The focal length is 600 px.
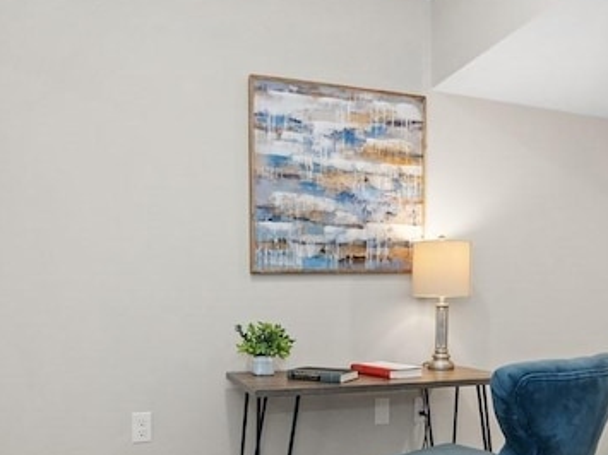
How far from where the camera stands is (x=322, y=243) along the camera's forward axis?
2.71 meters

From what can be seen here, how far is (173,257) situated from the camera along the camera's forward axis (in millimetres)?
2511

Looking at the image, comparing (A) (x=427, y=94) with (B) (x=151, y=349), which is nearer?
(B) (x=151, y=349)

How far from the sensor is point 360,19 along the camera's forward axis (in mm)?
2896

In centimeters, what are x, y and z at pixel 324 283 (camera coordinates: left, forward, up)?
(-10, 271, -26)

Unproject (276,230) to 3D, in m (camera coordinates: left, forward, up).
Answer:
(0.12, 2.64, -0.02)

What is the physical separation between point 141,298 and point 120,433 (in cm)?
55

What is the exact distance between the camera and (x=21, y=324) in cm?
232

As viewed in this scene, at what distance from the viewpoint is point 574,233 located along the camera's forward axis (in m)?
3.20

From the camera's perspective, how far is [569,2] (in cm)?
213

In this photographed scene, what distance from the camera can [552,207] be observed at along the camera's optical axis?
125 inches

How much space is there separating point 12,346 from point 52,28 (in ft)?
4.06

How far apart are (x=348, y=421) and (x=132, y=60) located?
181 centimetres

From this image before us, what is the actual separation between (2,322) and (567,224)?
2.74 metres

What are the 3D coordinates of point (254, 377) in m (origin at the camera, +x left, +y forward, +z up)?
(0.19, 2.35, -0.60)

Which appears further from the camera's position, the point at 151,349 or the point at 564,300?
the point at 564,300

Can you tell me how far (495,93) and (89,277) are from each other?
2097 millimetres

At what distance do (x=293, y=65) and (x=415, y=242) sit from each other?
3.23 feet

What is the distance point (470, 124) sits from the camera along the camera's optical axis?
3047 mm

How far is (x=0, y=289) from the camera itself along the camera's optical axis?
2306 mm
